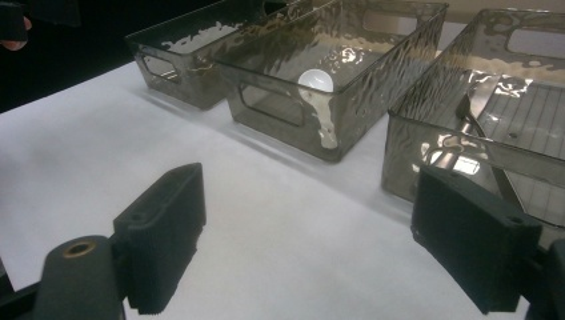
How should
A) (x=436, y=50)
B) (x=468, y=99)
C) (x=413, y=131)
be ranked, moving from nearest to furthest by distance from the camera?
(x=413, y=131)
(x=468, y=99)
(x=436, y=50)

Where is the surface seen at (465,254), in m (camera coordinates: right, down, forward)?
(0.047, 0.024, 0.074)

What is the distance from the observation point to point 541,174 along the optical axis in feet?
0.518

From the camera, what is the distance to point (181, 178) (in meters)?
0.083

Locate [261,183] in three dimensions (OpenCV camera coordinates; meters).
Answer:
(-0.019, 0.022, 0.270)

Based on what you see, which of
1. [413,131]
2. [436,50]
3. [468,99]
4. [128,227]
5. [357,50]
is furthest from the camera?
[357,50]

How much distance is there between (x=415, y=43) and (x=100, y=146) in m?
0.383

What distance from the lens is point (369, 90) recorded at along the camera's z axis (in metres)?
0.268

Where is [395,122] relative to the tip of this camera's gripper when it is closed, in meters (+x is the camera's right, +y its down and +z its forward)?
(0.068, -0.033, 0.085)

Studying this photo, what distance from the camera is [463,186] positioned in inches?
3.09

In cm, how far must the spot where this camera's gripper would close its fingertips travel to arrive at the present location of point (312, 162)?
17.3

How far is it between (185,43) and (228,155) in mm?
273

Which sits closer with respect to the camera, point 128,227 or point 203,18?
point 128,227

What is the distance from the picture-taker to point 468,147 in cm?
17.5

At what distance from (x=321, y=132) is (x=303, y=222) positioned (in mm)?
80

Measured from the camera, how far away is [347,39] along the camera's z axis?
470 mm

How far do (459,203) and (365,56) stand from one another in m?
0.417

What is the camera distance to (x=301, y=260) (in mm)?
207

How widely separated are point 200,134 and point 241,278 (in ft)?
0.628

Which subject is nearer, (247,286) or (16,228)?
(247,286)

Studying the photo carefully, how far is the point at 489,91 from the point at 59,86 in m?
0.677

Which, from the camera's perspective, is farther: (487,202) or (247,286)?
(247,286)

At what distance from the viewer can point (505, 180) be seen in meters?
0.174

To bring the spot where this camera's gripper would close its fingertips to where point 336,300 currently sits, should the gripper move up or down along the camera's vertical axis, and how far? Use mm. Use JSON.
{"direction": "down", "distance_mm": 83}

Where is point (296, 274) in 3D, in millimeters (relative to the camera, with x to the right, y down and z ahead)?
(10, 79, 201)

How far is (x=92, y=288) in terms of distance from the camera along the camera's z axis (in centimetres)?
4.9

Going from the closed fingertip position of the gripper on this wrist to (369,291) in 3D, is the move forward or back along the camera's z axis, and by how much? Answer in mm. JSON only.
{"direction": "forward", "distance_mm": 74}
